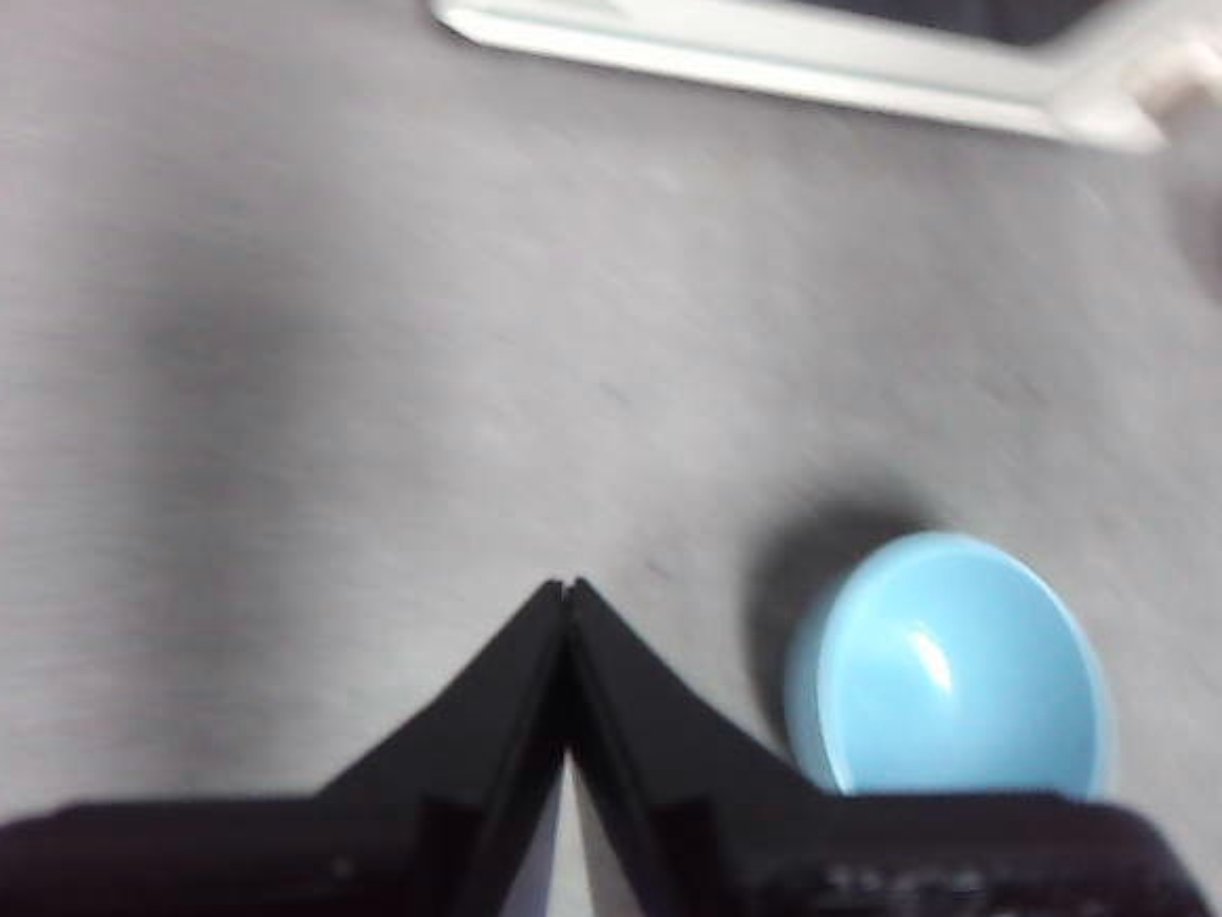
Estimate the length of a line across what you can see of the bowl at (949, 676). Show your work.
Actual size: about 11.6 cm
Opposite edges: (787, 662), (1099, 665)
Size in pixels = sqrt((1099 - 787)^2 + (665 - 662)^2) = 312 px
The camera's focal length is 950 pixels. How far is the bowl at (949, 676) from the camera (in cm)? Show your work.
Distance from the camera = focal length * actual size / size in pixels = 950 * 11.6 / 312 = 35.3 cm
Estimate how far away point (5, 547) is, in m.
0.29
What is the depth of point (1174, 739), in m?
0.43
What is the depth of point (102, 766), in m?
0.28
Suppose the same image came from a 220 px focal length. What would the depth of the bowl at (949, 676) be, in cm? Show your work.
Distance from the camera = focal length * actual size / size in pixels = 220 * 11.6 / 312 = 8.2 cm
